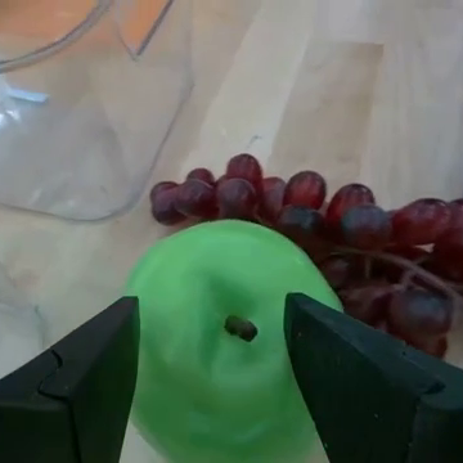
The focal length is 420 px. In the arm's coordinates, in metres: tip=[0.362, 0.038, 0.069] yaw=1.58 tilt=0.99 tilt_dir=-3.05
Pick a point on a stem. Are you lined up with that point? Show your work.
Stem: at (241, 328)
Where the gripper would land if lowered vertically: (213, 331)
Error right in the picture ≈ 0.008 m
Error up in the picture ≈ 0.000 m
Picture right, in the arm's axes = (cos(yaw), sin(yaw)) = (cos(1.58), sin(1.58)) = (-0.009, 1.000)
Picture up, in the arm's axes = (-sin(yaw), cos(yaw)) = (-1.000, -0.009)
Move = error right × picture right + error up × picture up = 0.008 × (-0.009, 1.000) + 0.000 × (-1.000, -0.009) = (0.000, 0.008) m
New position = tip + move = (0.362, 0.038) + (0.000, 0.008) = (0.362, 0.046) m
Distance to move = √(0.000² + 0.008²) = 0.008 m
Lined up (within 0.02 m)? 0.008 < 0.02, so yes
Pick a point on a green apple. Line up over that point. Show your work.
Green apple: at (217, 412)
Where the gripper would land if lowered vertically: (213, 331)
Error right in the picture ≈ 0.000 m
Error up in the picture ≈ -0.021 m
Picture right, in the arm's axes = (cos(yaw), sin(yaw)) = (cos(1.58), sin(1.58)) = (-0.009, 1.000)
Picture up, in the arm's axes = (-sin(yaw), cos(yaw)) = (-1.000, -0.009)
Move = error right × picture right + error up × picture up = 0.000 × (-0.009, 1.000) + (-0.021) × (-1.000, -0.009) = (0.021, 0.000) m
New position = tip + move = (0.362, 0.038) + (0.021, 0.000) = (0.383, 0.038) m
Distance to move = √(0.021² + 0.000²) = 0.021 m
Lined up already (within 0.02 m)? 0.021 ≥ 0.02, so no
